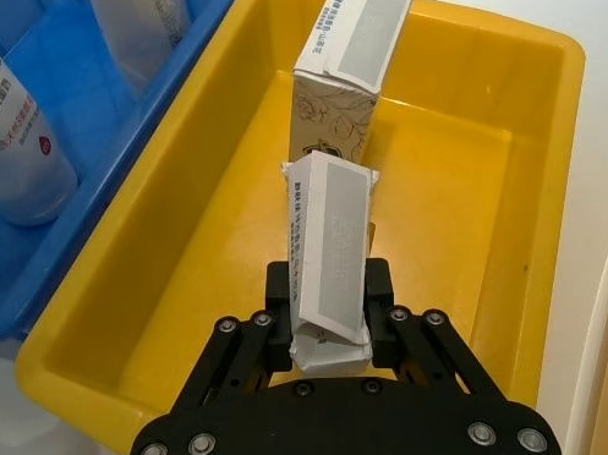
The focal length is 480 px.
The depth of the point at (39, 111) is 241 mm.
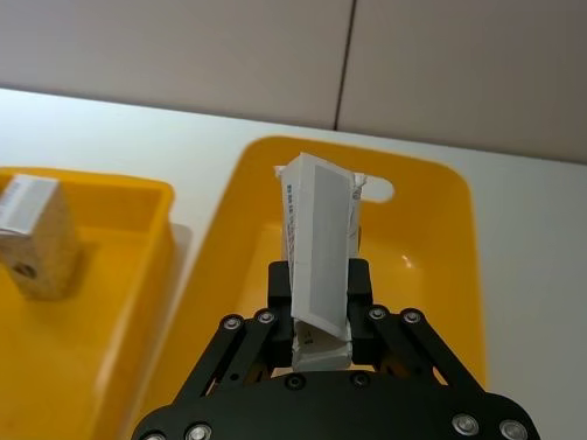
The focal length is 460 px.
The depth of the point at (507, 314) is 450 mm.
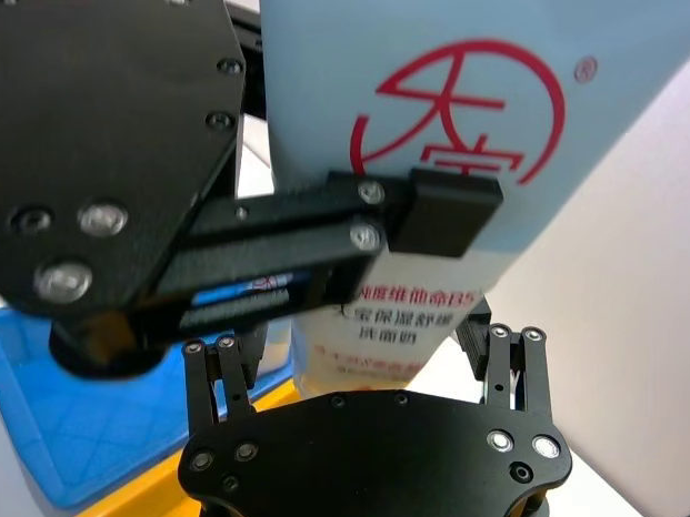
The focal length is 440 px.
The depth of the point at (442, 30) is 72 mm.
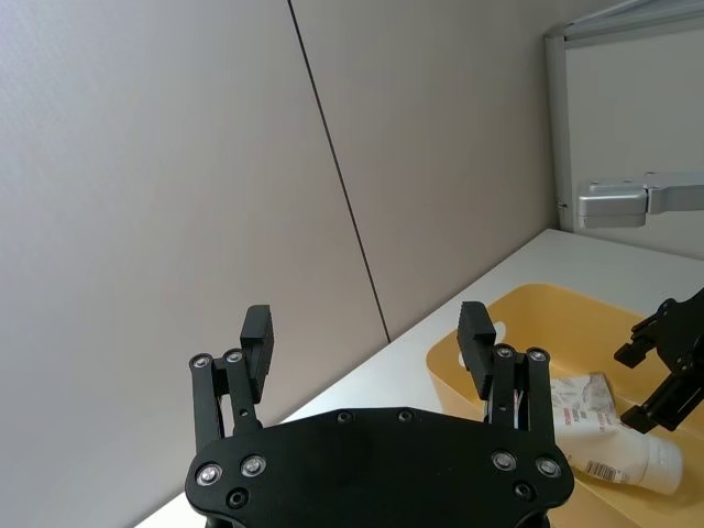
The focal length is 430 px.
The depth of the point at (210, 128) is 451 mm.
